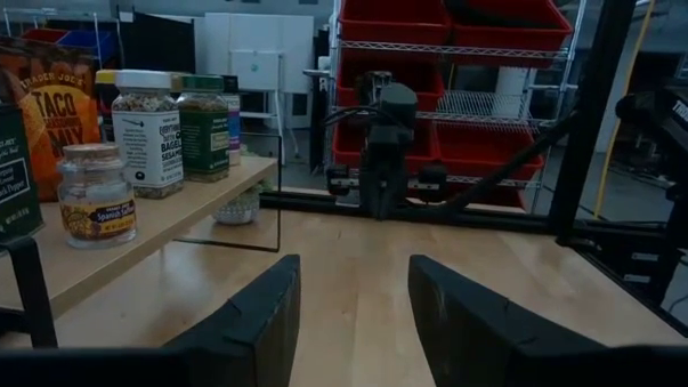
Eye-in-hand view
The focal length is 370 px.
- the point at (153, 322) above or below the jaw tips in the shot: below
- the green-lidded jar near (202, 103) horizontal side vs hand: left
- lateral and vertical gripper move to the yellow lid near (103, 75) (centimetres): left 22.3, up 5.6
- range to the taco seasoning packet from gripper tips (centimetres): 30.9
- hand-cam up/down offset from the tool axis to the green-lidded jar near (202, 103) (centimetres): up 3.0
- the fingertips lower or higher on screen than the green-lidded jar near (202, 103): lower
